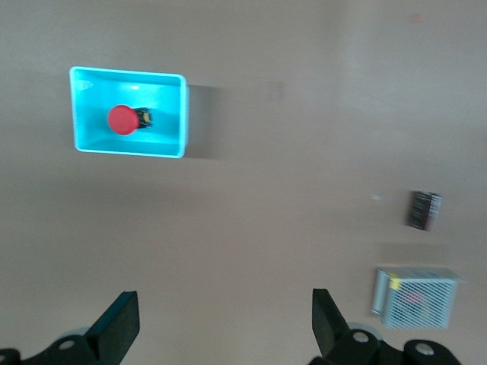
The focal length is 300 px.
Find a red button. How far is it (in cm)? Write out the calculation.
Position in the image: (122, 117)
Edges: (112, 109), (133, 130)
Apparent span = √((133 − 112)² + (130 − 109)²) = 30 px
True span ≈ 3.7 cm
Depth = focal length × true span / apparent span = 300 × 3.7 / 30 = 37.0 cm
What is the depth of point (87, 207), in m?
0.49
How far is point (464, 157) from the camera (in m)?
0.48
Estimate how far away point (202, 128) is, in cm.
46.4
